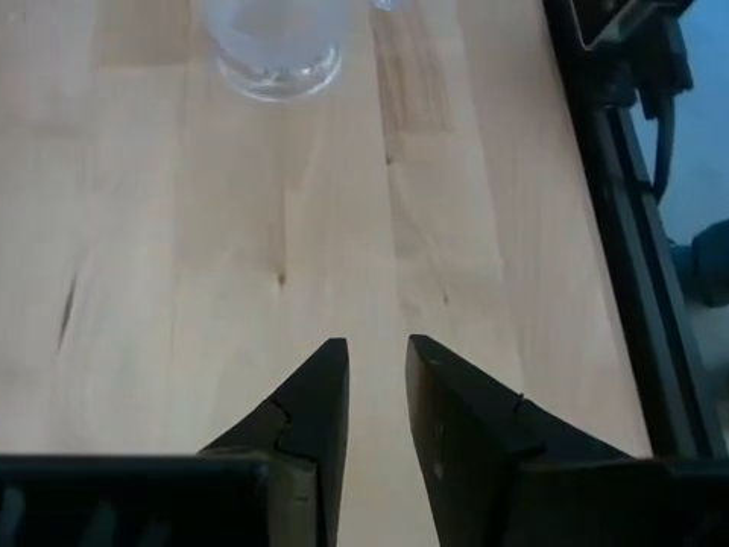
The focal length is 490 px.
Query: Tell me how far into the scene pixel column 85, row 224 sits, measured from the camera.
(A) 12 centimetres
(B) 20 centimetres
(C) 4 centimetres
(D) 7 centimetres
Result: B
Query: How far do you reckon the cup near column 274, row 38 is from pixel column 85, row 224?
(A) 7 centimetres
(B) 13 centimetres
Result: B
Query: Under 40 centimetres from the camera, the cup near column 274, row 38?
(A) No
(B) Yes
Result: B
